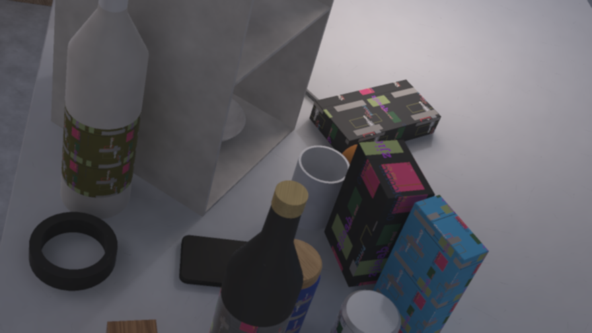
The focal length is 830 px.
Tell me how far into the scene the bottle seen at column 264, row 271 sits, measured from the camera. 76.9 cm
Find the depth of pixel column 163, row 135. 104.6 cm
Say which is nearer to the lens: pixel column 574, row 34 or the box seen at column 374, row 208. The box seen at column 374, row 208
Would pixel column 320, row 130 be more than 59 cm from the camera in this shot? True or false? True
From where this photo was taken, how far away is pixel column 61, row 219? 100.4 cm
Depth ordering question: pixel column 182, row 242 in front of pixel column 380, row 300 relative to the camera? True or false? False
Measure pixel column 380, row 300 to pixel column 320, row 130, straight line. 42.0 cm
